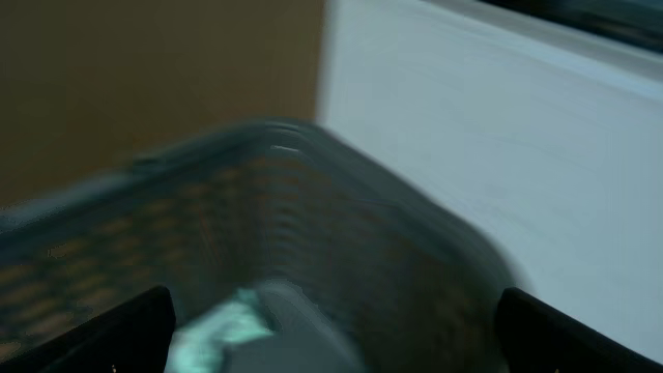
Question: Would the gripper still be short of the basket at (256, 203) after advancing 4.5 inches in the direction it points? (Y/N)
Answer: Y.

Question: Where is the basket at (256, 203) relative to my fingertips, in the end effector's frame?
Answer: Left 3.4 inches, then down 4.4 inches, then forward 10.2 inches.

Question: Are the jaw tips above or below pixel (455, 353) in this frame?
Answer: Above.

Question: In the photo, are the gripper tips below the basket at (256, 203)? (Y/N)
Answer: Y.

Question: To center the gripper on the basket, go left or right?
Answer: left

